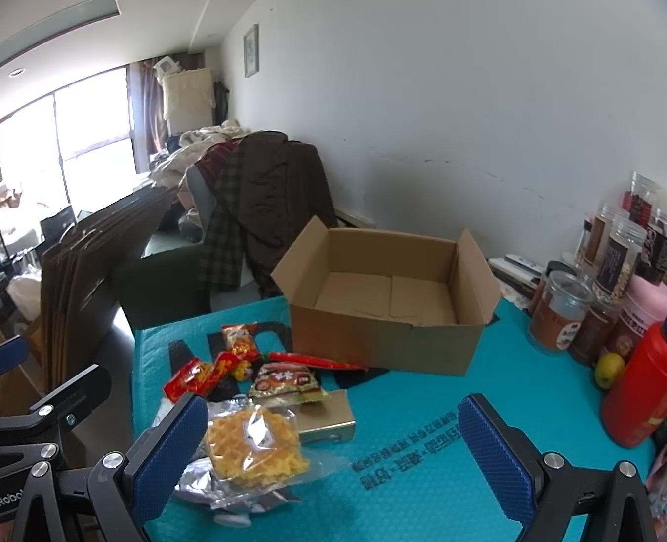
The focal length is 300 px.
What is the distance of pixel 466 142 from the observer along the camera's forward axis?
63.6 cm

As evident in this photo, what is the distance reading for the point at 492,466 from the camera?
7.0 cm

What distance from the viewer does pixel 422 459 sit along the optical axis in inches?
10.00

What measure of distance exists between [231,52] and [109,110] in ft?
5.613

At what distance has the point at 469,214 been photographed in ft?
2.269

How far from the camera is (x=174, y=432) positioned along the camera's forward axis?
0.076 m

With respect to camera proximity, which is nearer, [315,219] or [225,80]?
[315,219]

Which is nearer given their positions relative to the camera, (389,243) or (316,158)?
(389,243)

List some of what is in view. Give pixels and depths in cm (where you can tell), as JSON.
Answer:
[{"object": "teal worktop", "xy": [414, 511], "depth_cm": 20.4}, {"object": "open cardboard box", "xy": [390, 313]}, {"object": "pink canister", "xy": [642, 309]}, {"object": "small yellow-green fruit", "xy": [609, 370]}, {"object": "flat gold box", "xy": [330, 422], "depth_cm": 26.0}, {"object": "red bottle", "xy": [646, 388]}]

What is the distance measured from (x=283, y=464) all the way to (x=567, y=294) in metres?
0.403

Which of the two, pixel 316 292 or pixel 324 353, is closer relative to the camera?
pixel 324 353

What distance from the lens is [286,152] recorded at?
927mm

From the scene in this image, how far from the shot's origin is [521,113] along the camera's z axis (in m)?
0.485

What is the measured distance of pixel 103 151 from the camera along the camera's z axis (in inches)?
103.84

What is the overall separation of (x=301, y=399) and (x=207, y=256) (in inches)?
26.48

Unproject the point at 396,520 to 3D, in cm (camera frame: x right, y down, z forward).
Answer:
(5.7, 21.8, 19.8)

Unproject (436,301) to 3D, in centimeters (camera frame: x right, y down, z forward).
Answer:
(17.2, 4.9, 48.8)

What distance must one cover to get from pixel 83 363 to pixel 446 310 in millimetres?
1551
